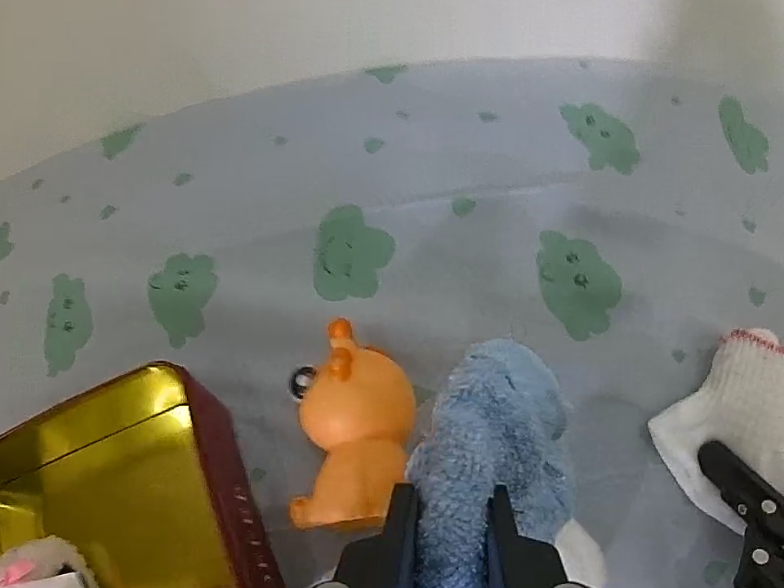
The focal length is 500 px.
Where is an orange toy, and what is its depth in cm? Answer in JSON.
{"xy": [359, 429], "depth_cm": 18.3}
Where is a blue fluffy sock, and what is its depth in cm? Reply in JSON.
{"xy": [486, 446], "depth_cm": 12.6}
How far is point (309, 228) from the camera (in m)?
0.268
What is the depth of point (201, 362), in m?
0.238
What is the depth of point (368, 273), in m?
0.257
